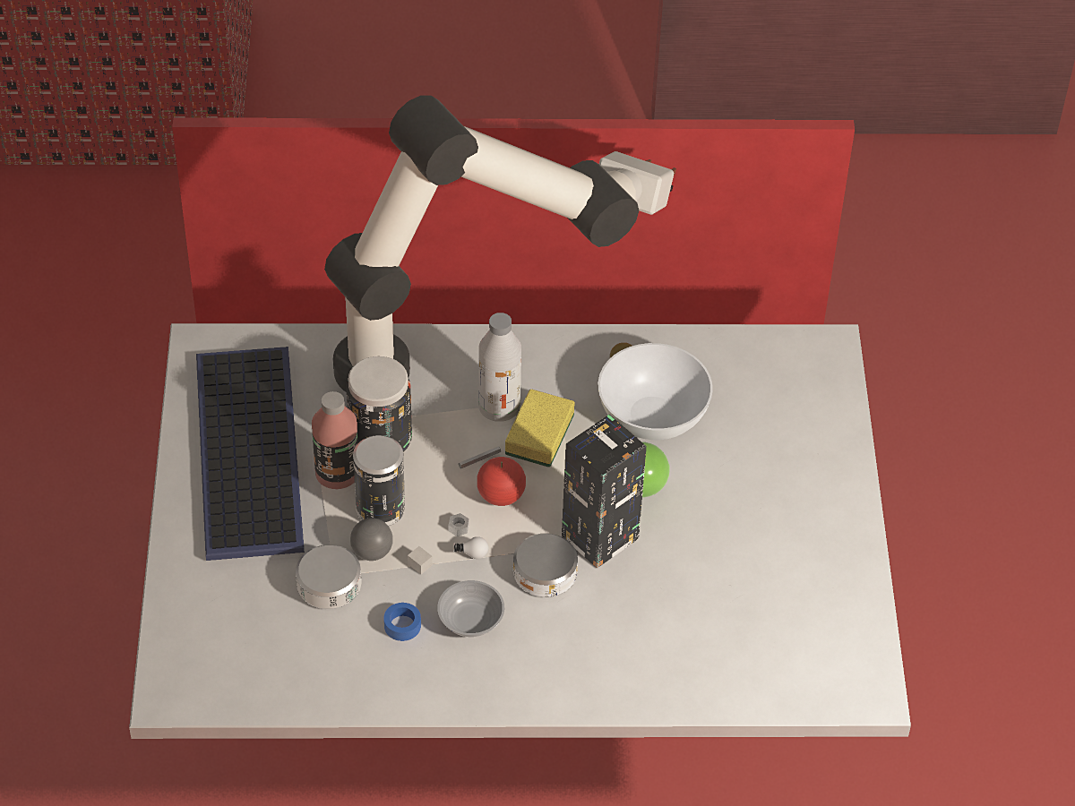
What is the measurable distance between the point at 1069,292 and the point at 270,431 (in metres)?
1.904

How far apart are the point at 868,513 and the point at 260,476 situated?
0.826m

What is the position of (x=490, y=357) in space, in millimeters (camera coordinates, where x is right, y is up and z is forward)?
(-64, 61, 3434)

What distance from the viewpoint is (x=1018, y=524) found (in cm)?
442.8

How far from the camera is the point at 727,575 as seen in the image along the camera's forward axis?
3367mm

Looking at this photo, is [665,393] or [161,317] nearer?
[665,393]

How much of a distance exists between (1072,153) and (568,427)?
6.215 ft

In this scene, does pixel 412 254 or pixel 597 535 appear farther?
pixel 412 254

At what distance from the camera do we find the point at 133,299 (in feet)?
15.510

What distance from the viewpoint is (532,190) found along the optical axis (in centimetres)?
337.4

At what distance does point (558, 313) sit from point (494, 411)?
58.1 cm

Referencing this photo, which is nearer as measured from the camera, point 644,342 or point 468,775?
point 644,342

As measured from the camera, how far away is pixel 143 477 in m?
4.456

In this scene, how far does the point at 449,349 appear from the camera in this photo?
3614 millimetres

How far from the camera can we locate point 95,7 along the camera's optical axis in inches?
182.79

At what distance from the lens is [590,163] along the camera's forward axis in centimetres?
345.1

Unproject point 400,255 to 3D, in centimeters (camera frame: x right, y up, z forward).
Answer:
(-18.3, 19.7, 339.4)

